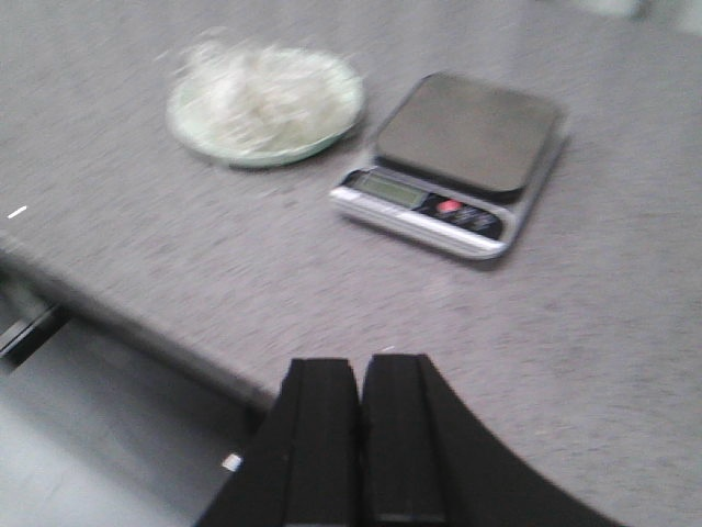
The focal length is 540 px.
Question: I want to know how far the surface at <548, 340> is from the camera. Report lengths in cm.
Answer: about 36.8 cm

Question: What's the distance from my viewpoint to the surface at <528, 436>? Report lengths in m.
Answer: about 0.323 m

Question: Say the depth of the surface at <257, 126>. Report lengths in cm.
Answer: about 46.7 cm

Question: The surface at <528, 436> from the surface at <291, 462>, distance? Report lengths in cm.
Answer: about 28.3 cm

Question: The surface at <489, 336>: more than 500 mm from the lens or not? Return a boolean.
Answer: false

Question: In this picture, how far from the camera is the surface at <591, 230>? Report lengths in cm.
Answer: about 43.9 cm

